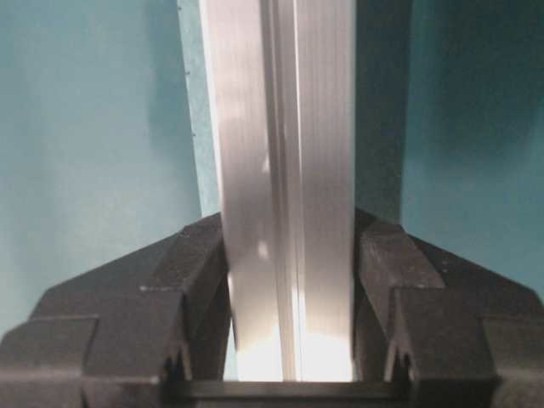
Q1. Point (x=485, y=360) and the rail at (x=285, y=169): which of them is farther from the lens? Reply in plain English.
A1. Of point (x=485, y=360) and the rail at (x=285, y=169), the more remote from the camera is the rail at (x=285, y=169).

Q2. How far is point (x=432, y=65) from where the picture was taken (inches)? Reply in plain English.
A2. The estimated depth of point (x=432, y=65) from the camera is 6.5 in.

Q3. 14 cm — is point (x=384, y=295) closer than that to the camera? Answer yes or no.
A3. yes

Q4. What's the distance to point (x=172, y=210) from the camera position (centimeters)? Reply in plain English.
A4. Looking through the camera, point (x=172, y=210) is about 18.7 cm away.

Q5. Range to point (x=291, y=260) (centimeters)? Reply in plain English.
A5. The distance between the lens and point (x=291, y=260) is 12.4 cm.

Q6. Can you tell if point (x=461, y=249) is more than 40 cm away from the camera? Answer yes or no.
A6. no

